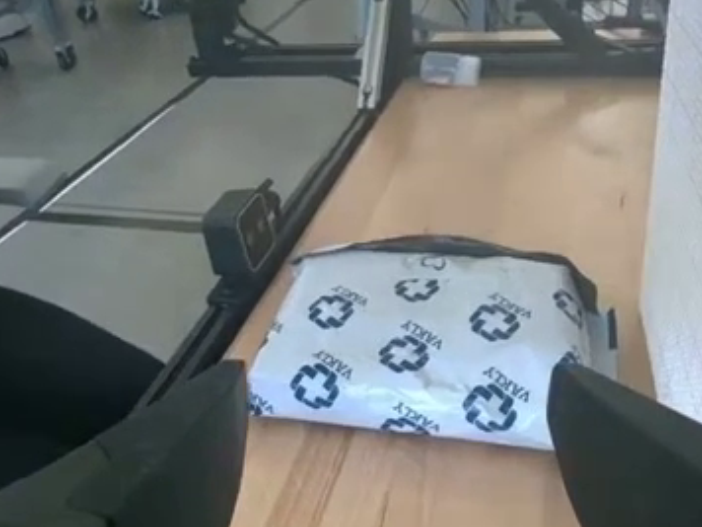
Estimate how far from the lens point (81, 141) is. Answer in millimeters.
Approx. 2771 millimeters
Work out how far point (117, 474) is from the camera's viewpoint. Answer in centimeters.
Approx. 6.5 centimeters
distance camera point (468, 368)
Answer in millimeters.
Approx. 298 millimeters
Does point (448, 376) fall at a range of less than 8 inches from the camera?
No
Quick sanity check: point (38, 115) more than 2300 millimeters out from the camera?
Yes
